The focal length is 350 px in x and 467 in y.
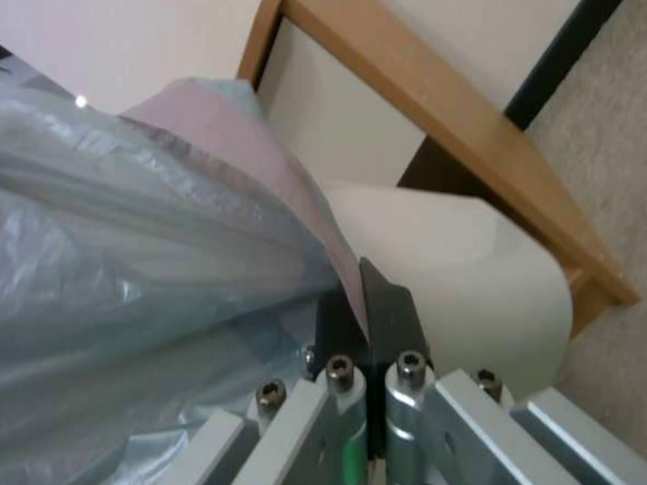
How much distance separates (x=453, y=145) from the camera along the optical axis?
33.1cm

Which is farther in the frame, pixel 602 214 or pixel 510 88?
pixel 510 88

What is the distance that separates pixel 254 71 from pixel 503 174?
249 millimetres

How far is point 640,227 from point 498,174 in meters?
0.23

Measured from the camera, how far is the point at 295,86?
32.1cm

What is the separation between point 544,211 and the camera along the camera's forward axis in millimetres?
363

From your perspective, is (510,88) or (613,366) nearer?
(613,366)

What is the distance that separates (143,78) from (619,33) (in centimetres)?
83.9

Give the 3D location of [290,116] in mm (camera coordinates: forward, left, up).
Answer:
(334, 31, 88)

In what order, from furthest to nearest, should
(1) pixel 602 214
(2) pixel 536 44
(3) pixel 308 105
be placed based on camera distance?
(2) pixel 536 44 → (1) pixel 602 214 → (3) pixel 308 105

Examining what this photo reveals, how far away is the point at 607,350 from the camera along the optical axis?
403 millimetres

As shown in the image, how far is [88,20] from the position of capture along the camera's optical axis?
65.7 cm

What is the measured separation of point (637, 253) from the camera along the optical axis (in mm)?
410

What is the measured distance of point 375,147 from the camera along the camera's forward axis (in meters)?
0.34

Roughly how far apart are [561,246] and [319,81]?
0.28 metres

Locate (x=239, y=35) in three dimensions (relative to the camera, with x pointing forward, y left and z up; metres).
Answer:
(0.647, 0.152, 0.282)

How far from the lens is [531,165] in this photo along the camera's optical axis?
483 mm

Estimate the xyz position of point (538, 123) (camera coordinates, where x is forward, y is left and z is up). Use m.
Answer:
(0.656, -0.405, 0.168)

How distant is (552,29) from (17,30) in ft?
3.19

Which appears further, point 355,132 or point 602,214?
point 602,214

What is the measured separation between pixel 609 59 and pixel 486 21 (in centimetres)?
19.9

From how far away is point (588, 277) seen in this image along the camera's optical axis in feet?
1.27

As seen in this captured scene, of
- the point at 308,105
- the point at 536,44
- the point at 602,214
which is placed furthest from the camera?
the point at 536,44
